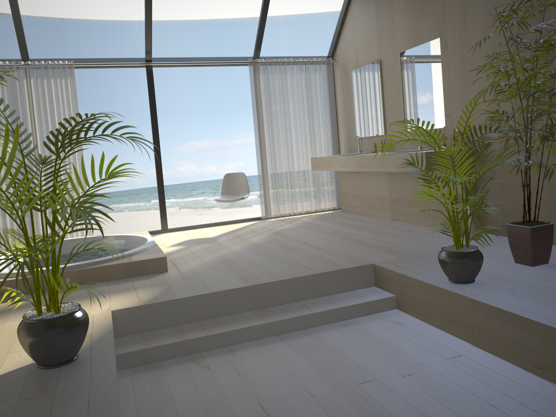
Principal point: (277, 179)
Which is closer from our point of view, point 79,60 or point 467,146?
point 467,146

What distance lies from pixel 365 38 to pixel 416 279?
366 centimetres

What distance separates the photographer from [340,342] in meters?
2.82

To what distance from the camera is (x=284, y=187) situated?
642 cm

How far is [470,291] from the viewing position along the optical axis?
8.93ft

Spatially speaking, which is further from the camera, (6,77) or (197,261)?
(6,77)

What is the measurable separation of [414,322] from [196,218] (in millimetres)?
13768

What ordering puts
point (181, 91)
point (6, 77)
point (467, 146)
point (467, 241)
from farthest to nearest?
point (181, 91) → point (6, 77) → point (467, 241) → point (467, 146)

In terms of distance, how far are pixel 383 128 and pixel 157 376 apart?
13.0 feet

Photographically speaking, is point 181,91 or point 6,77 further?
point 181,91

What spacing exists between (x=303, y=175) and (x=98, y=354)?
4455 millimetres

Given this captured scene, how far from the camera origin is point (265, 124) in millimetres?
6277

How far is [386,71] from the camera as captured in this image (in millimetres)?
5501

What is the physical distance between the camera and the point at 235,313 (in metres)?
3.18

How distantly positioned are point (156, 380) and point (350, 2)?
5.11m

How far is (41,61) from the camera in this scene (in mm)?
5315

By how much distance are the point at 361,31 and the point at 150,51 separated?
258 cm

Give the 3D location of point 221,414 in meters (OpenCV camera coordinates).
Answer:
(-0.25, 1.04, 2.13)

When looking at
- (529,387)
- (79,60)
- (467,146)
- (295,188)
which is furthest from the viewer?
(295,188)

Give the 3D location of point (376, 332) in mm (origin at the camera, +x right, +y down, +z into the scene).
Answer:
(597, 928, 2928)

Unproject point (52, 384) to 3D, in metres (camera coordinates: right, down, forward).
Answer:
(-0.93, 0.84, 1.98)

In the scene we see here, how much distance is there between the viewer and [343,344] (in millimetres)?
2781

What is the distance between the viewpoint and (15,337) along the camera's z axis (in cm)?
257
